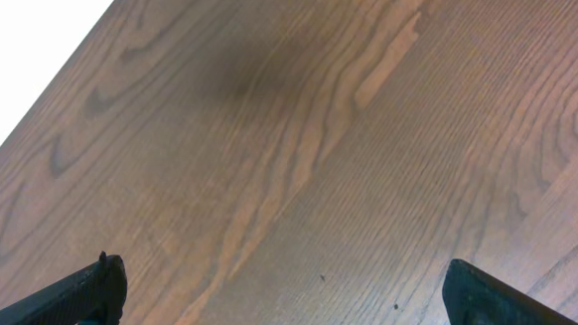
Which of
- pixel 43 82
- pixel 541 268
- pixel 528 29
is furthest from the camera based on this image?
pixel 43 82

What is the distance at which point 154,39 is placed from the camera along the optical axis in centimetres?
40.2

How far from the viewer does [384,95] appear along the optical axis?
337 mm

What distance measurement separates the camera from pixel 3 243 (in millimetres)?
392

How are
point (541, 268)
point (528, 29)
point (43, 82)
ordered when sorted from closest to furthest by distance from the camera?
point (541, 268) < point (528, 29) < point (43, 82)

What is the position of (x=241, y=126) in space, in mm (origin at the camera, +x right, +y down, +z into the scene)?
(-53, -40, 360)

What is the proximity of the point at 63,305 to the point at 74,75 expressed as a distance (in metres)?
0.441

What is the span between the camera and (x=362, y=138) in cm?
33.4

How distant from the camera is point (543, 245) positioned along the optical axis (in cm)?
28.9

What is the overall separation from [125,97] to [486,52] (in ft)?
1.339

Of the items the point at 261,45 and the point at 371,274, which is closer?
the point at 371,274

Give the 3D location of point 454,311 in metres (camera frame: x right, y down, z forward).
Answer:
(0.047, 0.042, 0.091)

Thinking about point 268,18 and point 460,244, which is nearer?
point 460,244

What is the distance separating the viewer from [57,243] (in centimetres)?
37.9

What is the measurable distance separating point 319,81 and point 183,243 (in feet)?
0.756

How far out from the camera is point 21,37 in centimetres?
35.9

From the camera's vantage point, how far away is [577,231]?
28.7cm

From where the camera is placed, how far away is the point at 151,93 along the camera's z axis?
38.9cm

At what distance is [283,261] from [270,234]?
31mm

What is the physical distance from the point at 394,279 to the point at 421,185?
9.4cm

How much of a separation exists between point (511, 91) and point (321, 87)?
0.186 m

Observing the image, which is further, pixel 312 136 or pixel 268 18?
pixel 268 18

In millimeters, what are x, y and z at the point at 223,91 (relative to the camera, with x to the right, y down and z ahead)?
(-75, -81, 372)
